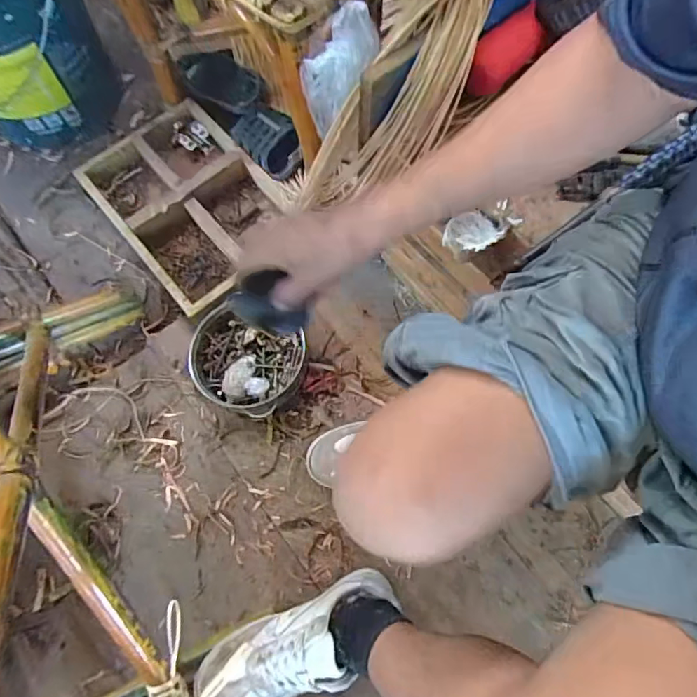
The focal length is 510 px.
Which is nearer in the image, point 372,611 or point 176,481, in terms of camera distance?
point 372,611

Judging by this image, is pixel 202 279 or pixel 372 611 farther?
pixel 202 279

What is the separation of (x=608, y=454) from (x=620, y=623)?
0.111 metres

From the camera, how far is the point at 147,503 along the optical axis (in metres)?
0.734

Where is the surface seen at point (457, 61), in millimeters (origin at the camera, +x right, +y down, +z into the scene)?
(112, -295, 522)

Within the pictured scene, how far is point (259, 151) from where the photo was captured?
0.858m

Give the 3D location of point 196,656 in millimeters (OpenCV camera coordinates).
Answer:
(-188, 382, 634)

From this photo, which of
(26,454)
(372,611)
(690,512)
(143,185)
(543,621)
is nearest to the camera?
(690,512)

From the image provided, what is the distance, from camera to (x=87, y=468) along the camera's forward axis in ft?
2.438

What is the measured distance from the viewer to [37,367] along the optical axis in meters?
0.676

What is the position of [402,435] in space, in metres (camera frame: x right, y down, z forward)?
(0.035, 0.055, 0.324)

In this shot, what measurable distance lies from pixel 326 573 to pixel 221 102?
82.4cm

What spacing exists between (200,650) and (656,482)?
1.857ft

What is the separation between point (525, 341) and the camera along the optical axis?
1.097 ft

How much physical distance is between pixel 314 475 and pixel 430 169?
493mm

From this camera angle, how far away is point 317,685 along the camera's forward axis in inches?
22.94

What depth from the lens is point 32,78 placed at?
812mm

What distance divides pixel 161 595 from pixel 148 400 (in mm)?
275

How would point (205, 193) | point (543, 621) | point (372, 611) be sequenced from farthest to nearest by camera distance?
point (205, 193) > point (543, 621) > point (372, 611)

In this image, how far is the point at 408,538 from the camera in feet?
1.034

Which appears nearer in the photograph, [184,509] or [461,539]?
[461,539]

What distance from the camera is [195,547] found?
720 millimetres

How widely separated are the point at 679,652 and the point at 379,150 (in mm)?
519
